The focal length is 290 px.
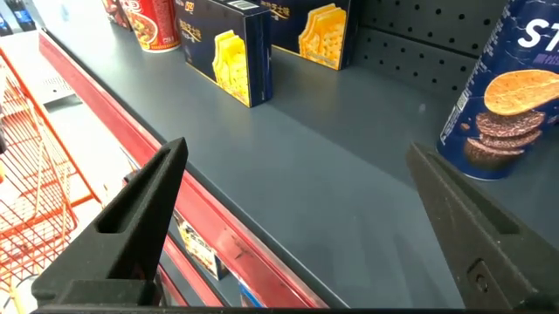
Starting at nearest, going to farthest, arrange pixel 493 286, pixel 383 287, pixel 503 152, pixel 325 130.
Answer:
pixel 493 286 < pixel 383 287 < pixel 503 152 < pixel 325 130

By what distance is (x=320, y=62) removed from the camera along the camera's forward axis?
44.2 cm

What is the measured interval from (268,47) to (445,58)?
0.21 meters

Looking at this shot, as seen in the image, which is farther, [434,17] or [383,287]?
[434,17]

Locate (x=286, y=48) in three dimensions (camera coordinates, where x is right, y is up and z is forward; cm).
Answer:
(0.6, 17.5, 47.5)

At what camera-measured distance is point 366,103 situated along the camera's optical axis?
360 mm

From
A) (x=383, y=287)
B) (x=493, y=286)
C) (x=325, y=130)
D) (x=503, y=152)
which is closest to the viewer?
(x=493, y=286)

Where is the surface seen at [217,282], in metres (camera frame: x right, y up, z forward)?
(-0.139, -0.270, 0.615)

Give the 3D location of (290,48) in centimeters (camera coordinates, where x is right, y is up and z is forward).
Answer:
(1.3, 17.2, 46.7)

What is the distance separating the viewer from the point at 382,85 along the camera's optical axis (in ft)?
1.27

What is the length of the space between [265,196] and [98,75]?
331 millimetres

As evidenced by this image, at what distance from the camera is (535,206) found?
0.25 m

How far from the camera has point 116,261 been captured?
0.07m

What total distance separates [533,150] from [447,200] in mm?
291

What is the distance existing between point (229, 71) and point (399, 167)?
0.23 meters

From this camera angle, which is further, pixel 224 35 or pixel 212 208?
pixel 224 35

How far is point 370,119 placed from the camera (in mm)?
337

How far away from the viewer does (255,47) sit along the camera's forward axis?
31.8 cm

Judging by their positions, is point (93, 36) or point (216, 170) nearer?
point (216, 170)

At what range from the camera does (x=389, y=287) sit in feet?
0.67

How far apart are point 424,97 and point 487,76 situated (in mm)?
133

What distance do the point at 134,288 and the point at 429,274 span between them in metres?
0.21

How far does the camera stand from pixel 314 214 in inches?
9.76
